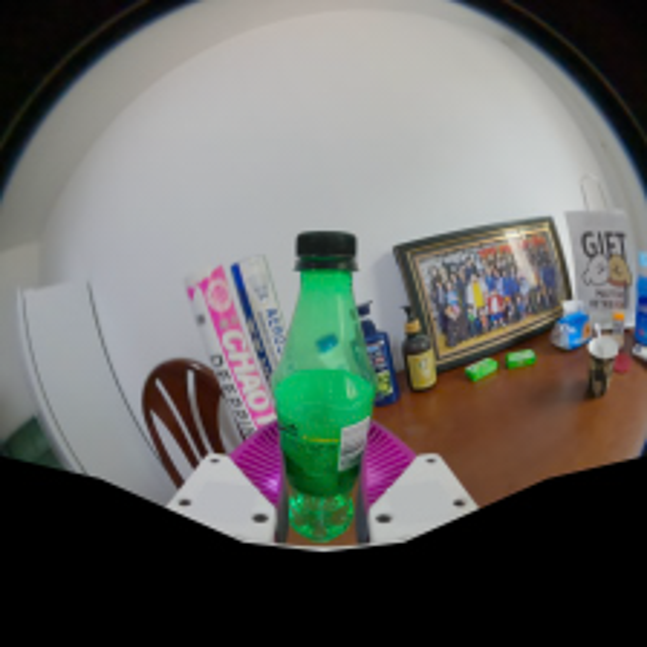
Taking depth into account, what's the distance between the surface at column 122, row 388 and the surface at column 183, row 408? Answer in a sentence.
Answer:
The vector from the surface at column 122, row 388 to the surface at column 183, row 408 has a length of 57.8 centimeters.
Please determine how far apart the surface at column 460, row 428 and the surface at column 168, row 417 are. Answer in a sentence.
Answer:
The actual distance between the surface at column 460, row 428 and the surface at column 168, row 417 is close to 81.8 centimeters.
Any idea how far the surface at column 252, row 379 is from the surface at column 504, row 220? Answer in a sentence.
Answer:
Measured point to point, the surface at column 252, row 379 and the surface at column 504, row 220 are 75.8 centimeters apart.
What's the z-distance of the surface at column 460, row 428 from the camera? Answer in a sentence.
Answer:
The surface at column 460, row 428 is at a depth of 38.9 centimeters.
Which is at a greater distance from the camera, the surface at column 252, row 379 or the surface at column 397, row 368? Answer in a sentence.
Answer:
Of the surface at column 252, row 379 and the surface at column 397, row 368, the one with the larger depth is the surface at column 397, row 368.
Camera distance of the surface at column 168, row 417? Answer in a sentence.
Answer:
Relative to the camera, the surface at column 168, row 417 sits at a depth of 66.8 centimeters.
